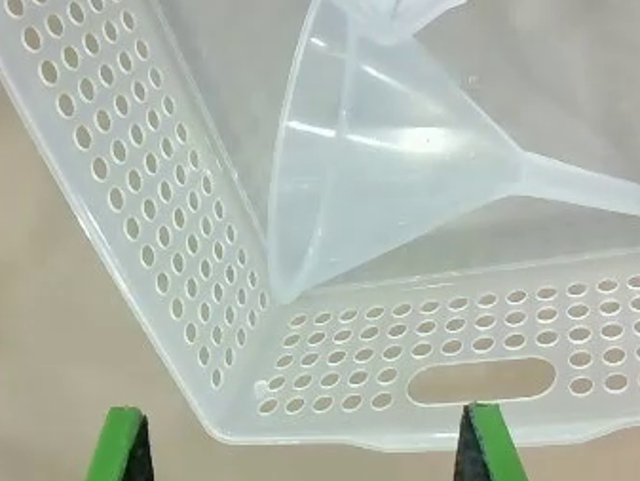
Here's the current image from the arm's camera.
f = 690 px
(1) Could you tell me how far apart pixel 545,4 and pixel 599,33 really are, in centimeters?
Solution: 2.1 centimeters
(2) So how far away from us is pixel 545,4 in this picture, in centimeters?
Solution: 21.5 centimeters
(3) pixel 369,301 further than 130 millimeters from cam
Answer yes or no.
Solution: yes
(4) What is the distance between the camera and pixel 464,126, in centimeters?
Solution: 24.9 centimeters
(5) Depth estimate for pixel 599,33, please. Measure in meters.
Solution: 0.215 meters
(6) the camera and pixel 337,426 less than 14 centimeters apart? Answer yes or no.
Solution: no
